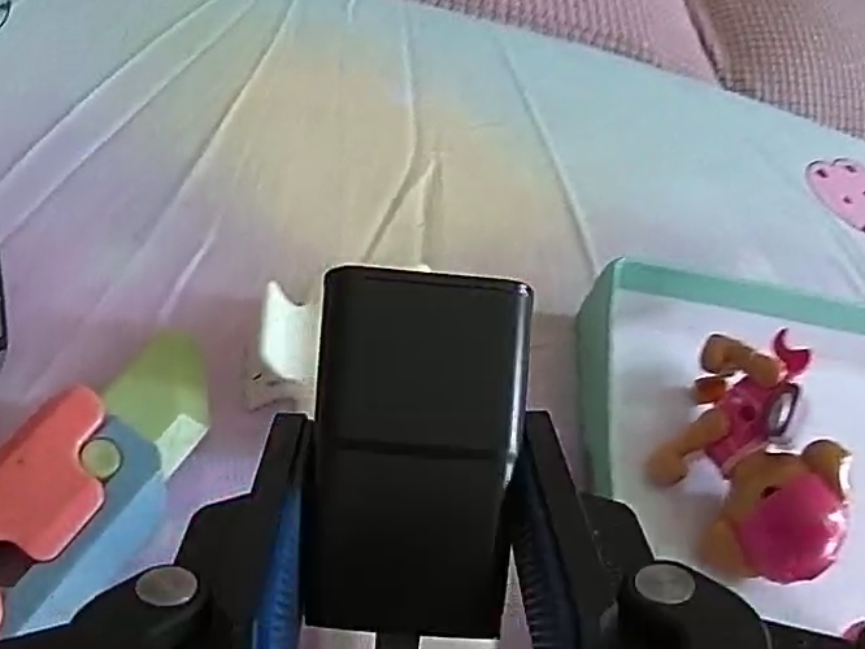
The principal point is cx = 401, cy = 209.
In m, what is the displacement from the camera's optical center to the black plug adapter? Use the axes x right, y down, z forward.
(0.002, 0.029, 0.106)

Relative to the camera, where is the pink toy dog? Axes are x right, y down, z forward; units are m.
(0.103, 0.064, 0.209)

